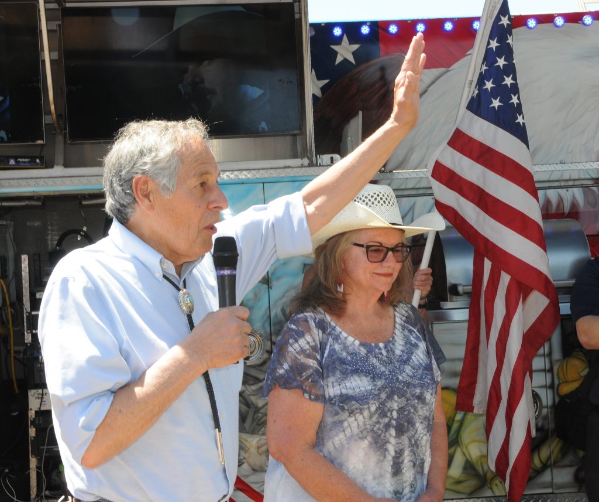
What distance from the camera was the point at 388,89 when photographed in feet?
17.4

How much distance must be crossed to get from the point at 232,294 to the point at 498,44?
9.54 feet

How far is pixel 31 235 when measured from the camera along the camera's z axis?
5.86 meters

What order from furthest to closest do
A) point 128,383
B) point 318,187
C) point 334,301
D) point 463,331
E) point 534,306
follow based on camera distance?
1. point 463,331
2. point 534,306
3. point 334,301
4. point 318,187
5. point 128,383

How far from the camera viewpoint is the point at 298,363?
2.46 meters

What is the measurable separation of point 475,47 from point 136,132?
2773mm

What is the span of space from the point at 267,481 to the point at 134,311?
4.24 feet

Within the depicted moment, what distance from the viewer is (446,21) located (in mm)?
5328

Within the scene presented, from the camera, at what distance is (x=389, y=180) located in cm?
482

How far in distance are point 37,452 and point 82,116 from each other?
8.21ft

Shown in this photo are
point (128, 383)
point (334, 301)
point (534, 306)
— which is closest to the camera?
point (128, 383)

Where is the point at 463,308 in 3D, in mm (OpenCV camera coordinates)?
(1137, 401, 4578)

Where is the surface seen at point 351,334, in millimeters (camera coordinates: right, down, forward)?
(205, 331, 2613)

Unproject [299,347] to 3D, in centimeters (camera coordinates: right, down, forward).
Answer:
(0, 36, 249)

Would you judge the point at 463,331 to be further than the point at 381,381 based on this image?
Yes

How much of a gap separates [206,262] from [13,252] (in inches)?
171

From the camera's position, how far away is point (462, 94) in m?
4.04

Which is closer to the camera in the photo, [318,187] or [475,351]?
[318,187]

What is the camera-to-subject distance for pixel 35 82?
16.5 ft

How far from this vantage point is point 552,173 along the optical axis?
4906 mm

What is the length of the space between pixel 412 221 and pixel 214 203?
3.34 meters

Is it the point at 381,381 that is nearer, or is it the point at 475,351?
the point at 381,381

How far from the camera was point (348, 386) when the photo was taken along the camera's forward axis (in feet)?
8.05
